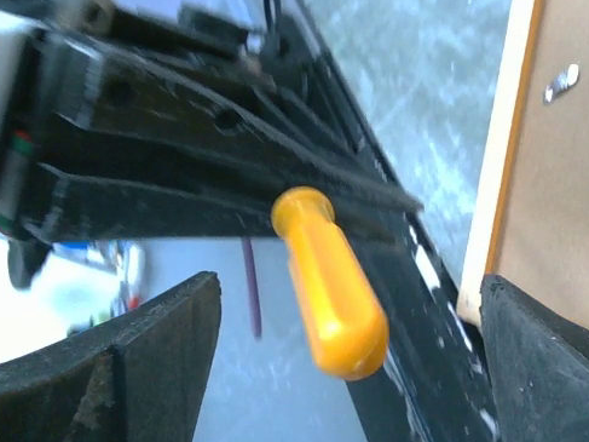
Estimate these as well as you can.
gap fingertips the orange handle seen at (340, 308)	39 millimeters
